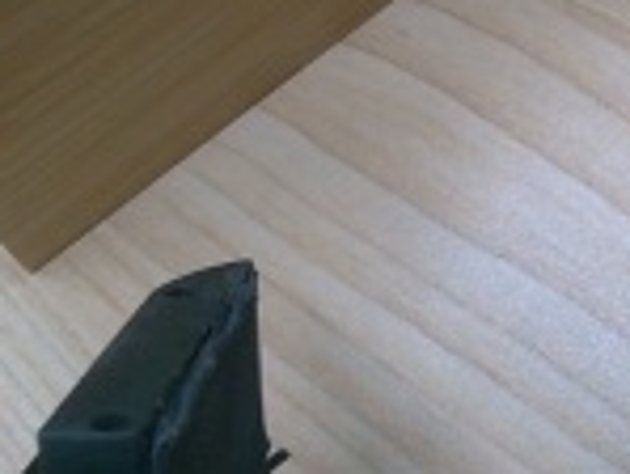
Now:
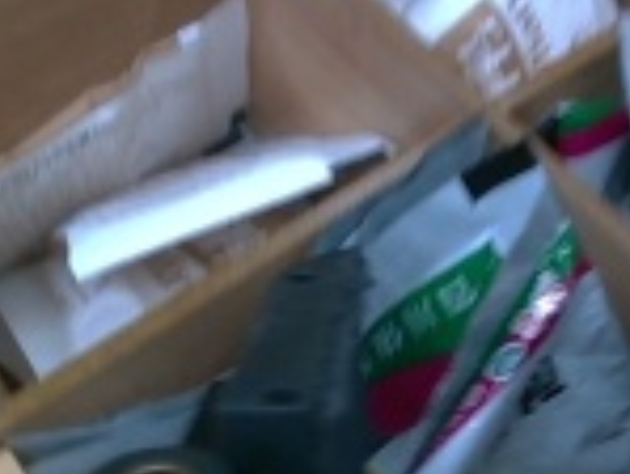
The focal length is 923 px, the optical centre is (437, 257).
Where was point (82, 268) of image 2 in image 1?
out of view
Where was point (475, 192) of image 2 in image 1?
out of view
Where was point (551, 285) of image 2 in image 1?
out of view
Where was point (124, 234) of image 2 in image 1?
out of view
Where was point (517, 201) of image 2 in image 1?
out of view
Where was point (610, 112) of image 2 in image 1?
out of view
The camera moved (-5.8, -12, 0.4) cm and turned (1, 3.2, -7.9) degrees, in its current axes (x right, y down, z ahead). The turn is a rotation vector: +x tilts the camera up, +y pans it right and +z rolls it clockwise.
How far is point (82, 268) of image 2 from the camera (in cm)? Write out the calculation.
In image 1: out of view, so can't triangulate
Estimated depth: about 12.5 cm
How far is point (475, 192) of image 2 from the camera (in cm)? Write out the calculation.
In image 1: out of view, so can't triangulate
Estimated depth: about 10.9 cm
